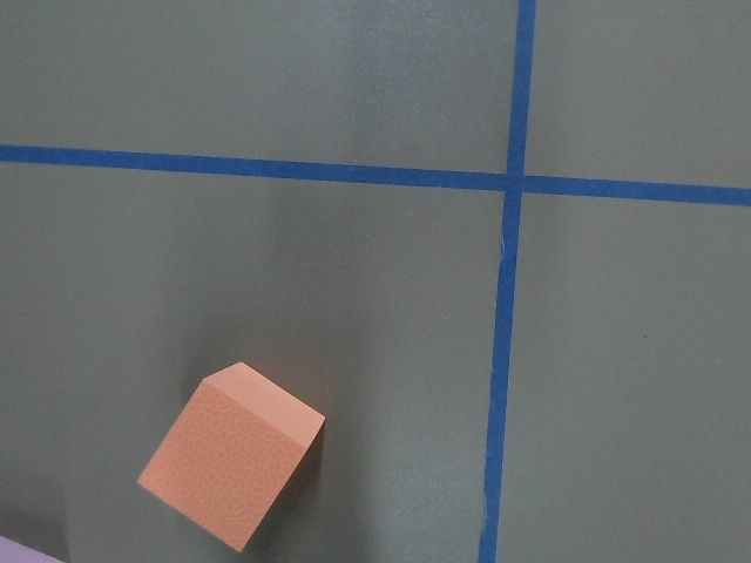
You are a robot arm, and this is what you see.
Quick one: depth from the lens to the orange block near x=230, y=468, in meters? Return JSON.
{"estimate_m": 0.25}
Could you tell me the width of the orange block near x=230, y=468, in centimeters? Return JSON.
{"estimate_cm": 6}
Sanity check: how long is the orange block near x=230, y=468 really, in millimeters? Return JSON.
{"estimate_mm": 84}
